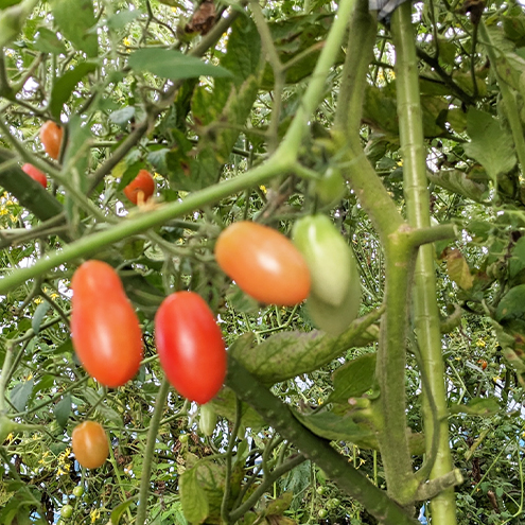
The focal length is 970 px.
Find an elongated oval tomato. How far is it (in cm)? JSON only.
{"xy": [104, 325], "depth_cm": 36.8}
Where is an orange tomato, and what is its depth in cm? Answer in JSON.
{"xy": [263, 263], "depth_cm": 34.5}
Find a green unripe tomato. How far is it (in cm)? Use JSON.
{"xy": [325, 258], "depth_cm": 36.7}
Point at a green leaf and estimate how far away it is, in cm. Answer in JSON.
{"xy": [173, 65], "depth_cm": 38.6}
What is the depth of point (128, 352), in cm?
36.7
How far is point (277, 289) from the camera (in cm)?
34.6
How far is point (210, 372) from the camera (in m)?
0.382
